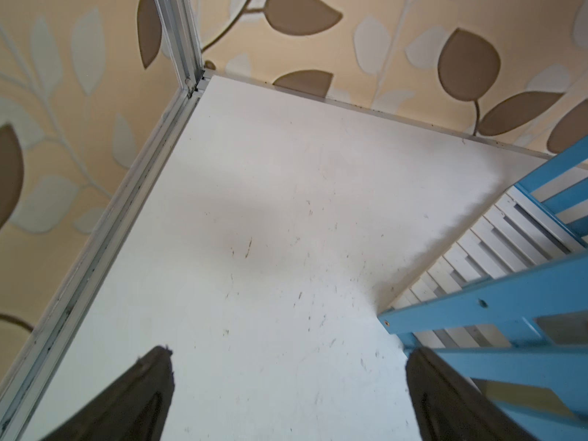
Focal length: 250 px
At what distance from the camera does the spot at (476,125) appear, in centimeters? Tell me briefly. I'd estimate 42.7 cm.
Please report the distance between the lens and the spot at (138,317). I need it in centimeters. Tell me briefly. The depth is 24.0 cm.
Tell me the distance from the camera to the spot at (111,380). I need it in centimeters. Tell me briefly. Depth: 21.7 cm.
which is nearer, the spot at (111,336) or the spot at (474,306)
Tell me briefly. The spot at (474,306) is nearer the lens.
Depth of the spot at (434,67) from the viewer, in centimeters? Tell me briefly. I'd say 36.3 cm.
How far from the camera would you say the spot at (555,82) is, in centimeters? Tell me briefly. The spot at (555,82) sits about 35.4 cm away.
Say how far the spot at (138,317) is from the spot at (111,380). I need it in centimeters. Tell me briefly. They're about 5.0 cm apart.
